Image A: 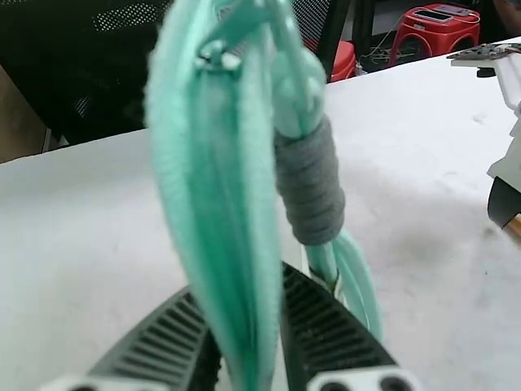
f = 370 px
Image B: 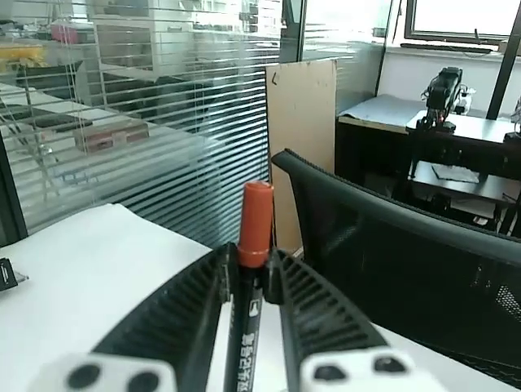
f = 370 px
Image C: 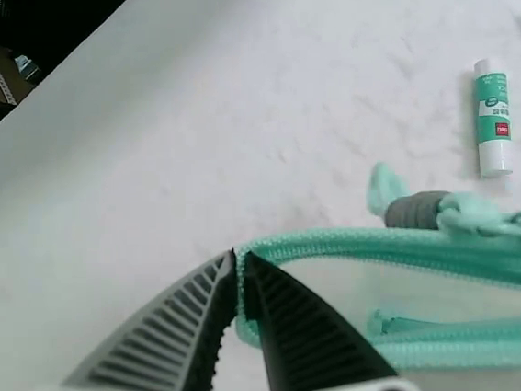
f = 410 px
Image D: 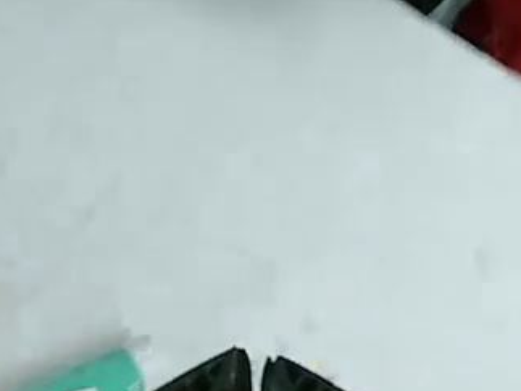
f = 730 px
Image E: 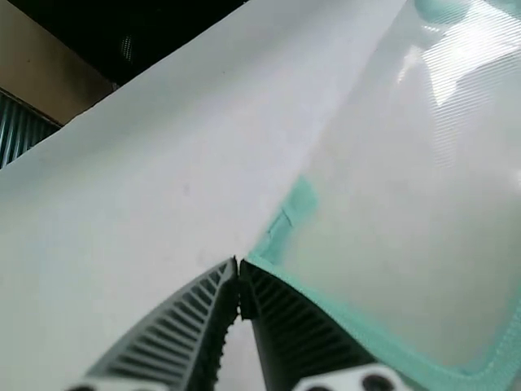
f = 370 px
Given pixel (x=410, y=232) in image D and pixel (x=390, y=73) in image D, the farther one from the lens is pixel (x=390, y=73) in image D.
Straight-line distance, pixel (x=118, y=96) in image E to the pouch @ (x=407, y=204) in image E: 31.8 cm.
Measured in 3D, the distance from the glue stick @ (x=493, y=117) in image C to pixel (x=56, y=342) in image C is 39.6 cm.
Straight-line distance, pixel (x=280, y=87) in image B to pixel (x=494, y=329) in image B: 80.0 cm.
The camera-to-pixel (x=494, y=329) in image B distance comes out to 48.7 cm.
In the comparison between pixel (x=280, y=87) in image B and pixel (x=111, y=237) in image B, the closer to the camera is pixel (x=111, y=237) in image B.
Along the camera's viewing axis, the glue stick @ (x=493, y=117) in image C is 28.2 cm out.
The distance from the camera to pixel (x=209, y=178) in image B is 104.8 cm.
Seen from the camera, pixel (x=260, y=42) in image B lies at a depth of 107.2 cm.
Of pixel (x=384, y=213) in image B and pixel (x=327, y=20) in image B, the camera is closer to pixel (x=384, y=213) in image B.
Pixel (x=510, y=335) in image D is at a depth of 37.6 cm.
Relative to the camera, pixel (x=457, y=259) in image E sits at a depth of 17.7 cm.
